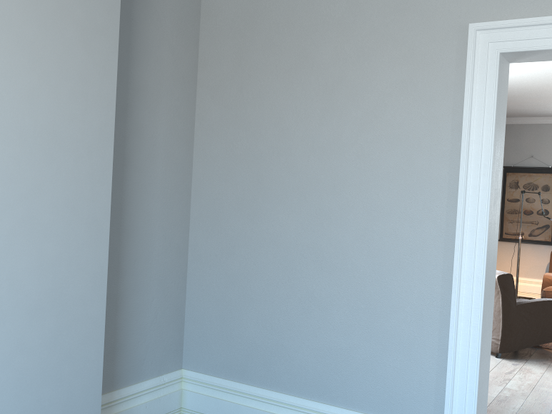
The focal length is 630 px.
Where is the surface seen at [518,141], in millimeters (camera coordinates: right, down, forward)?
(3629, -980, 9620)

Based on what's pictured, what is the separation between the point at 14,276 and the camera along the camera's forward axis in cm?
232

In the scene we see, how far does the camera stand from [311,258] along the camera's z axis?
3.26 m

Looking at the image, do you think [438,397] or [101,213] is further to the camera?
[438,397]

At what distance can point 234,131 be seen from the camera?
3.50 m

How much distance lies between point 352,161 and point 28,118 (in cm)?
153

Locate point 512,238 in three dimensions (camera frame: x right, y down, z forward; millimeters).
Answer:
(3546, 477, 9614)

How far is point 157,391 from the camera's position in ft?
11.3

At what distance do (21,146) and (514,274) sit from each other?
869cm

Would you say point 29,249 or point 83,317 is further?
point 83,317

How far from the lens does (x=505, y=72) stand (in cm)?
291

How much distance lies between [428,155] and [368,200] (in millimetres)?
360

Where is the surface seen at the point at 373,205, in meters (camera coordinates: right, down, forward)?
(0.47, -0.01, 3.09)

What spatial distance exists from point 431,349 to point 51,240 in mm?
1751

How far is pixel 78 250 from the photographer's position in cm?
258

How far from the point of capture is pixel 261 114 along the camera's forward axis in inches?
135

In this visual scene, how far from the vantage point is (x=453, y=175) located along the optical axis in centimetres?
290

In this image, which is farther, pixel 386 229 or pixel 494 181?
pixel 386 229

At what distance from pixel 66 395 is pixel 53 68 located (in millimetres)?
1312

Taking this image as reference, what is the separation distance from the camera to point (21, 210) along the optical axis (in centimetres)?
233

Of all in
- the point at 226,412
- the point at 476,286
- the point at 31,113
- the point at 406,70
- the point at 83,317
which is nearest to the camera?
the point at 31,113

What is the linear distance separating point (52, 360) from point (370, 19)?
2128 millimetres

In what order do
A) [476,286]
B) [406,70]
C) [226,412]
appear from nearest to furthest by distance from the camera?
[476,286] → [406,70] → [226,412]
